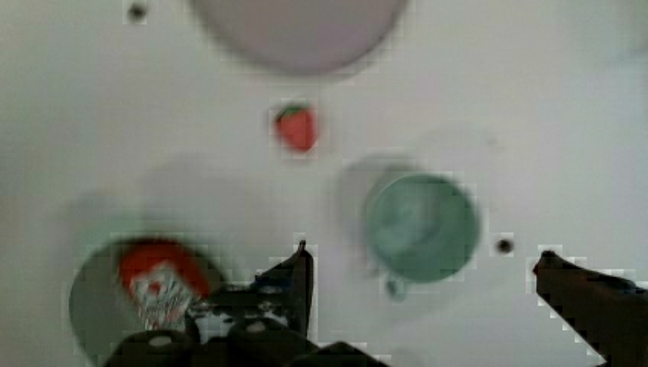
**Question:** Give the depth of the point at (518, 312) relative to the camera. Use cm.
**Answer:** roughly 51.2 cm

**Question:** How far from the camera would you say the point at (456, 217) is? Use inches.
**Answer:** roughly 20.1 in

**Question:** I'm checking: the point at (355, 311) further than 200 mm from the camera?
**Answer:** yes

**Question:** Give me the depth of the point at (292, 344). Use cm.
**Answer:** roughly 9.5 cm

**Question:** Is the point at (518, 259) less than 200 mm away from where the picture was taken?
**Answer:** no

